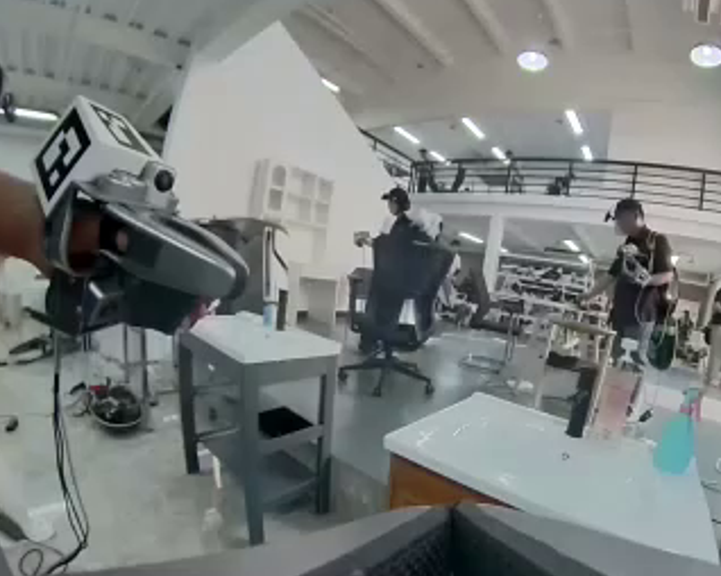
How far is point x=314, y=137 from me, looking through this camera, in feet? Round it. 16 feet
Does the spray bottle at x=676, y=436 or point x=635, y=173 sit farther from the camera? point x=635, y=173
Please compare point x=372, y=96 and point x=459, y=361 and say which is nearer to the camera. point x=459, y=361
Find the distance between point x=601, y=395 and the camera. Give it in feet. Round it. 2 feet
Estimate depth: point x=273, y=114. Give it in feet. Round it. 14 feet
Please report the distance between the lens and point x=574, y=39. Give it in feet. Round it. 18 feet
distance point x=635, y=173 and point x=601, y=395
Give it in feet. Round it. 22 feet
